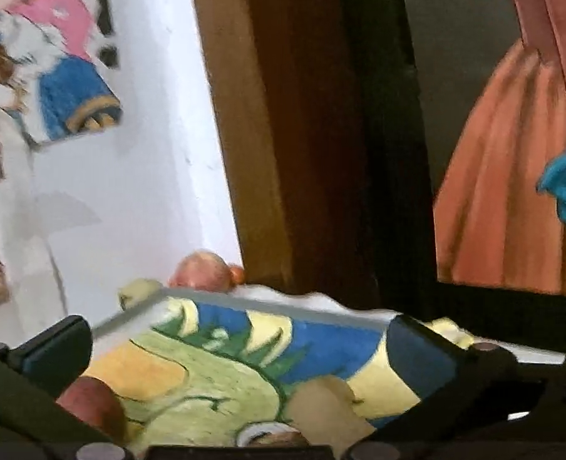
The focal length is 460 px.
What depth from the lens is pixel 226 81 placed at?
527 millimetres

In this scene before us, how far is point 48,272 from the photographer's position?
1.531 feet

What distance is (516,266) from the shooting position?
62.2 centimetres

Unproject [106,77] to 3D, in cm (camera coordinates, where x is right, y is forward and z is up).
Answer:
(-20.7, 50.4, 17.9)

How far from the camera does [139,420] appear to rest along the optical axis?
1.186ft

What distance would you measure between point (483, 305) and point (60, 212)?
60.6cm

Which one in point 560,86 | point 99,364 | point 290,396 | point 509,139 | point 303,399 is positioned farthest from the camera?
point 509,139

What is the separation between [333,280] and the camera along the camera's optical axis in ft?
2.11

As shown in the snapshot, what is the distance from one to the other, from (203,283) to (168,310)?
0.177ft

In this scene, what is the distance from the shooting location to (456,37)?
0.56 m

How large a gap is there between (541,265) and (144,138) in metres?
0.57

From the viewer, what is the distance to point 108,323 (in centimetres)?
48.1

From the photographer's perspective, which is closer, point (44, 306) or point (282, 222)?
point (44, 306)

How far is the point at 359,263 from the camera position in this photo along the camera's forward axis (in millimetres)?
696

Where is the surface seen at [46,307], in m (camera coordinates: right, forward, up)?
(-0.259, 0.466, -0.089)

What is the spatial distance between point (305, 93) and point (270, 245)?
0.19m

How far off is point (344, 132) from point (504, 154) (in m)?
0.23

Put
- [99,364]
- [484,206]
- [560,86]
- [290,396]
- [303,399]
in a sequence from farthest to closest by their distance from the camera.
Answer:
[484,206] → [560,86] → [99,364] → [290,396] → [303,399]

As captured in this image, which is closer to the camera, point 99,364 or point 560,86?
point 99,364

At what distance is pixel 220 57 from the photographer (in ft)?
1.70

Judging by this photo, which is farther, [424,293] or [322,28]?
[424,293]

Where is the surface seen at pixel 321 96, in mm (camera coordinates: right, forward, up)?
(52, 595, 174)

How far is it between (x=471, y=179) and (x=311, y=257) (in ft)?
0.82
